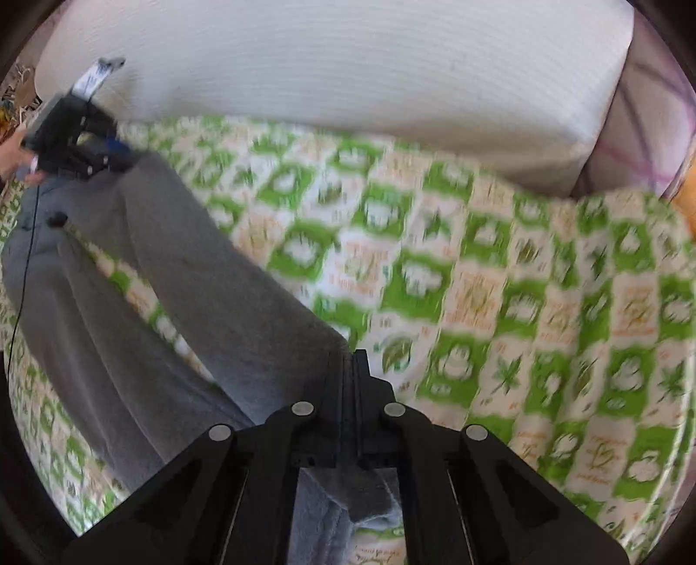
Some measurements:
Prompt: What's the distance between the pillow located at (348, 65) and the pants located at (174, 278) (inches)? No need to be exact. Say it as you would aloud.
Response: thirteen inches

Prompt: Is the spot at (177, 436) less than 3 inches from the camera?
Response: no

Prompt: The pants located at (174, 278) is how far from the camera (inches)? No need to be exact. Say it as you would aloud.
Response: seven inches

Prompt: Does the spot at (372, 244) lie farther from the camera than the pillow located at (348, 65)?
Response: no

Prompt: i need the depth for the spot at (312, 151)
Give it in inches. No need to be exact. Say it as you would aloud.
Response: nine inches

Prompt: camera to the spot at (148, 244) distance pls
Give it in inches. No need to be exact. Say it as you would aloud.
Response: seven inches

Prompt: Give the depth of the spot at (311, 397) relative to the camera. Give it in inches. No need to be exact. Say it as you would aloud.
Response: three inches

